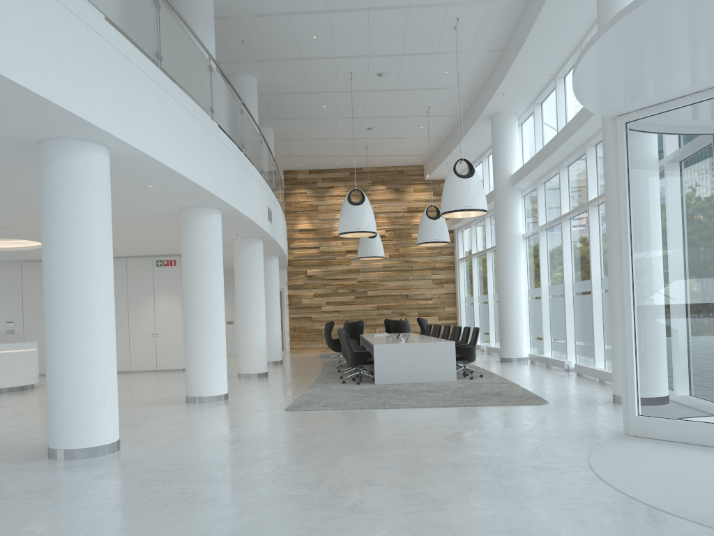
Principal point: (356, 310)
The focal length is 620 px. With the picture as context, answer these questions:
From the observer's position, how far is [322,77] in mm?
14019

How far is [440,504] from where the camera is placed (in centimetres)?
410

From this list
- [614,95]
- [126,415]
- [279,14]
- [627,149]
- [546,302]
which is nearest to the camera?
[614,95]

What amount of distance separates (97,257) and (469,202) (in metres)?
6.96

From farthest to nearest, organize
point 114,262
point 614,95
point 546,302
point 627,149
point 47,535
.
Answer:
1. point 114,262
2. point 546,302
3. point 627,149
4. point 614,95
5. point 47,535

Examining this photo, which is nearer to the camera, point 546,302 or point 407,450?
point 407,450

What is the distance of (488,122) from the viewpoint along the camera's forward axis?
1601 centimetres

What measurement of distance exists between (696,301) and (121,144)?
570 cm

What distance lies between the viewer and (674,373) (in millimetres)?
5704

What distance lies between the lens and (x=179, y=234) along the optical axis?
12834 mm

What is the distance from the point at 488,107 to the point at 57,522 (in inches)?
530

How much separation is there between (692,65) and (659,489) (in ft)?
10.6

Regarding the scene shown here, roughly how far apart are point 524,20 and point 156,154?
25.2 feet

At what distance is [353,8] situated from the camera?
10.9 metres

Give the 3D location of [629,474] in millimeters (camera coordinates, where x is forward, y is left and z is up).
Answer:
(4654, -2055, -1228)

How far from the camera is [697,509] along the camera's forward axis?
3805 mm

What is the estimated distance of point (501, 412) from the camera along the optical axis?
7713 mm

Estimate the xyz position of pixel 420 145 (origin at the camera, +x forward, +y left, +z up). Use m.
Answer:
(19.98, -2.06, 5.34)

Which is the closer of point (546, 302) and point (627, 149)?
point (627, 149)

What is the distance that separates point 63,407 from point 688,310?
19.3 feet

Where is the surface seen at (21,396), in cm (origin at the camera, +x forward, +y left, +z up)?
(1165, 631, -162)

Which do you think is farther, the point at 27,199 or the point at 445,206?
the point at 445,206

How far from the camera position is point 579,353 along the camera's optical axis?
1255cm
